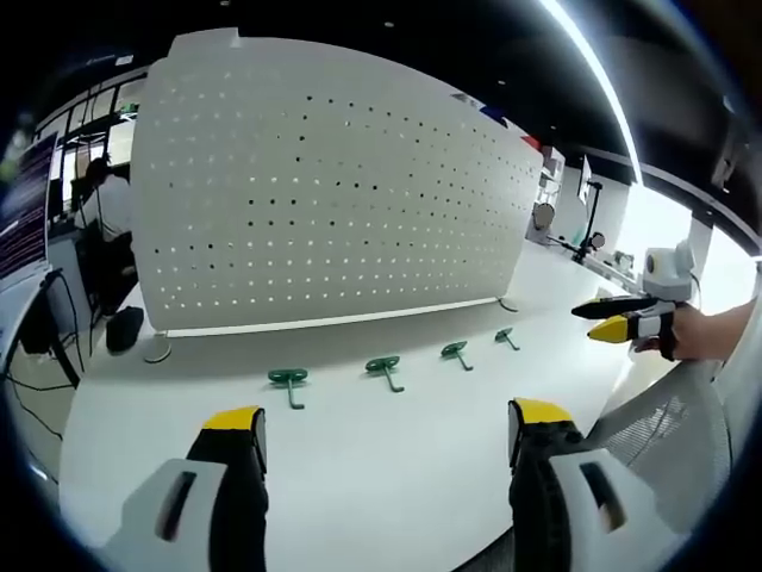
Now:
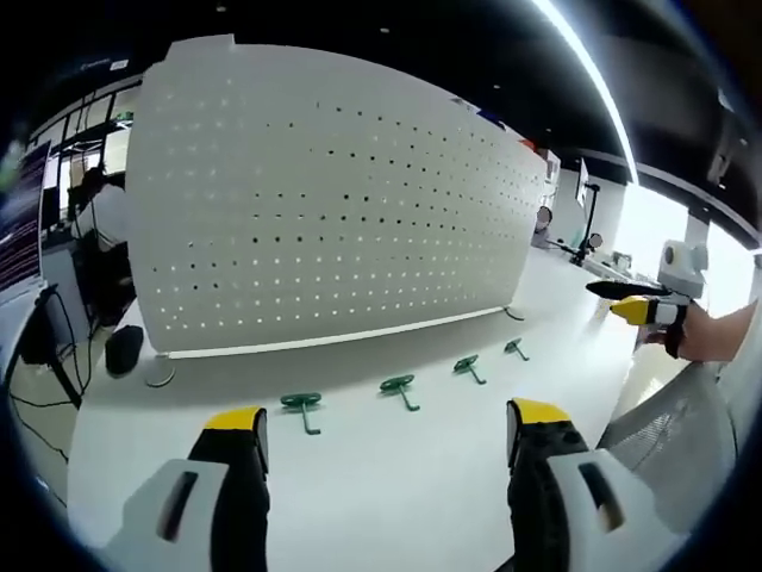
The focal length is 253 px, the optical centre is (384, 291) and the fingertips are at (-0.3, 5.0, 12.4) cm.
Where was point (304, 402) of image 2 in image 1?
[290, 378]
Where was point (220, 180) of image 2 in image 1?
[219, 167]
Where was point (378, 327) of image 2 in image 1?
[367, 311]
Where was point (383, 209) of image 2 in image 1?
[378, 197]
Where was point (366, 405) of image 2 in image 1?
[353, 385]
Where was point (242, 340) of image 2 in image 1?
[236, 320]
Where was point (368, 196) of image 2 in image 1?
[363, 184]
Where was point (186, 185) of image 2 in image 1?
[187, 172]
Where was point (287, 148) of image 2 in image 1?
[286, 137]
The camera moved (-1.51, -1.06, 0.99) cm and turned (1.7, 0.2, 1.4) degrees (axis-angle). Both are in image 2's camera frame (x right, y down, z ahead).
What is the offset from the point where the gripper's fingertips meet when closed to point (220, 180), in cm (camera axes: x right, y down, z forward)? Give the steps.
Match in image 1: (219, 167)
Lens distortion: too large to triangulate
Depth by eye ≈ 20.1 cm
Right of the camera ≈ -16.9 cm
Down from the camera ≈ -11.4 cm
Offset = (right, down, depth) − fingertips = (-16.9, -11.4, 20.1) − (-0.3, 5.0, 12.4) = (-16.6, -16.4, 7.7) cm
Is that point where the fingertips would close? no
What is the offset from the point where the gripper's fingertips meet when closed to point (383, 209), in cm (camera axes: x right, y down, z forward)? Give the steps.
Match in image 1: (378, 197)
Lens distortion: too large to triangulate
Depth by eye ≈ 30.9 cm
Right of the camera ≈ -0.1 cm
Down from the camera ≈ -10.5 cm
Offset = (right, down, depth) − fingertips = (-0.1, -10.5, 30.9) − (-0.3, 5.0, 12.4) = (0.2, -15.5, 18.5) cm
Is that point where the fingertips would close? no
